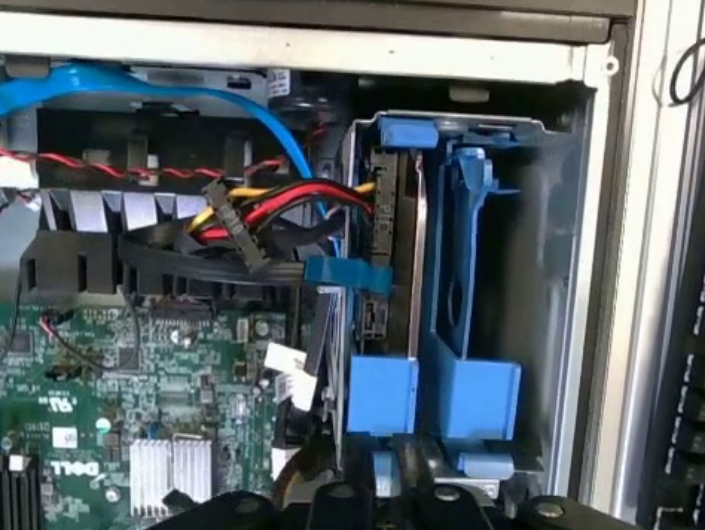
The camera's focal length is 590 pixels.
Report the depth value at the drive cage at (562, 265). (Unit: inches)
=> 7.7 inches
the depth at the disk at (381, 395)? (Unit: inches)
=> 7.4 inches
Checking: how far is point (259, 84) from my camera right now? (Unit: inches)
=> 7.6 inches
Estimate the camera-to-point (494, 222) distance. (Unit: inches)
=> 9.3 inches
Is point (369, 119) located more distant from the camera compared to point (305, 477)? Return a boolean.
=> false
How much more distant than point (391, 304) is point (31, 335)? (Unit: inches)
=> 4.9 inches
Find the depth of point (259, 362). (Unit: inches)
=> 12.8 inches
